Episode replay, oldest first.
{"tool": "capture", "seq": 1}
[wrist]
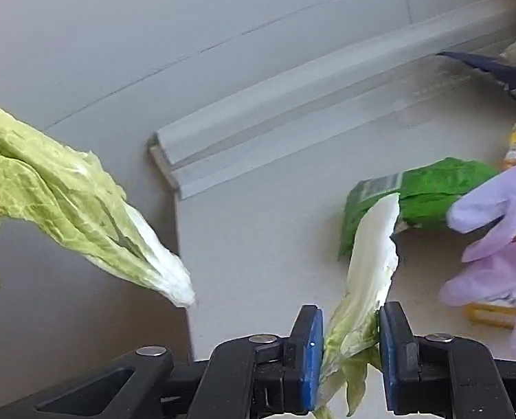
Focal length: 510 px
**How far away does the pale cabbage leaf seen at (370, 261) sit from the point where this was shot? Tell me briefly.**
Maybe 13.4 centimetres.

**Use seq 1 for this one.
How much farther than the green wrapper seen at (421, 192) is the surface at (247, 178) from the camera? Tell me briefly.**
Depth difference is 14.8 centimetres.

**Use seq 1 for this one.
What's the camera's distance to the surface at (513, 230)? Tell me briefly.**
Close to 26.3 centimetres.

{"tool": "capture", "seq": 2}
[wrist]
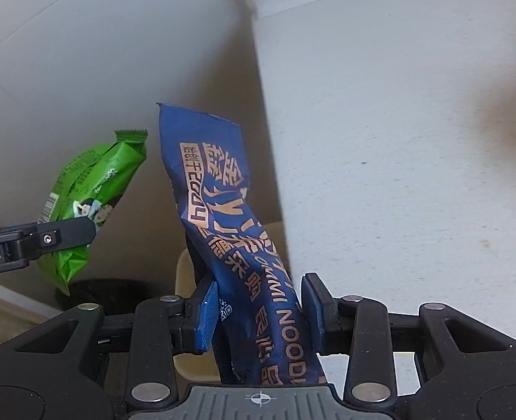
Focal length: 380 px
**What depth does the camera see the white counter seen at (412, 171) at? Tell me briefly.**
Roughly 21.0 centimetres.

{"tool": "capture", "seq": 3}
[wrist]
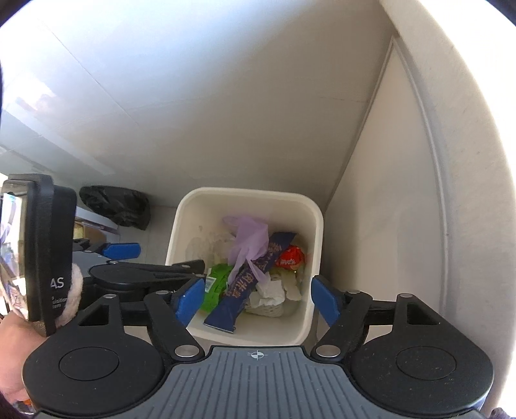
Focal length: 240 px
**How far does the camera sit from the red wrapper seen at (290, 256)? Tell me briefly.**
Estimated at 43.5 centimetres.

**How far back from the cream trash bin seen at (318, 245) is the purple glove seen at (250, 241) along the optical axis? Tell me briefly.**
The purple glove seen at (250, 241) is 10.8 centimetres farther back.

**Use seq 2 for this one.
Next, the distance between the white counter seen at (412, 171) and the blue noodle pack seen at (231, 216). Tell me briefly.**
approx 13.1 centimetres

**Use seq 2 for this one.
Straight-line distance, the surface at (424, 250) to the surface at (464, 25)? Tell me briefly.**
It comes to 19.7 centimetres.

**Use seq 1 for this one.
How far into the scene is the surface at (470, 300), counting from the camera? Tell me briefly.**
The surface at (470, 300) sits about 26.4 centimetres away.

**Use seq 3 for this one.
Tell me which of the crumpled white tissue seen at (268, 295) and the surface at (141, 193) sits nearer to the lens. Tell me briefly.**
The nearer one is the crumpled white tissue seen at (268, 295).

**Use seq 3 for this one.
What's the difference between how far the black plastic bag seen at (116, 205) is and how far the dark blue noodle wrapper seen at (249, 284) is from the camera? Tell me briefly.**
My estimate is 29.7 centimetres.

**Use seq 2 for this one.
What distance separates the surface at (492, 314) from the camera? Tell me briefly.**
Depth: 15.9 centimetres.

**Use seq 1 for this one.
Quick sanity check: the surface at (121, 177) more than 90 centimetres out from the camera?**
No.

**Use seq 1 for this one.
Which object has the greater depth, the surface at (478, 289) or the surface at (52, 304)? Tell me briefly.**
The surface at (52, 304) is more distant.

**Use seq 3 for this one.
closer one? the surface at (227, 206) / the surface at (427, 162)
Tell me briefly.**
The surface at (427, 162), it seems.

